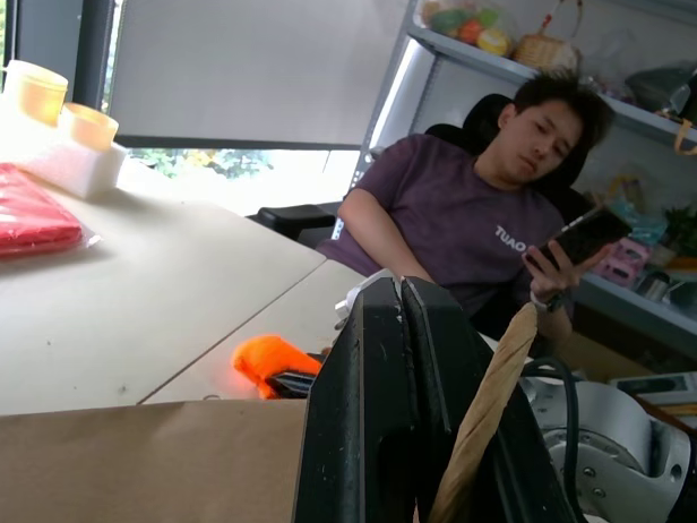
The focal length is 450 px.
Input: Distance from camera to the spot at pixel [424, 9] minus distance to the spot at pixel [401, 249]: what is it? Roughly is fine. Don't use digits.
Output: fifty centimetres
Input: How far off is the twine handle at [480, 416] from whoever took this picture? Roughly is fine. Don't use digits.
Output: six centimetres
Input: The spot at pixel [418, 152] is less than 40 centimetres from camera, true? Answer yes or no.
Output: no
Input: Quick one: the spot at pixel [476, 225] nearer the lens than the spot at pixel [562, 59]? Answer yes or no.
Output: yes
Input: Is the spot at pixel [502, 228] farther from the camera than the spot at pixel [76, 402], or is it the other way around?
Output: the spot at pixel [502, 228]
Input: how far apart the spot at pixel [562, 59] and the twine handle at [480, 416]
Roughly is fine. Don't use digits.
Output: one hundred forty-eight centimetres
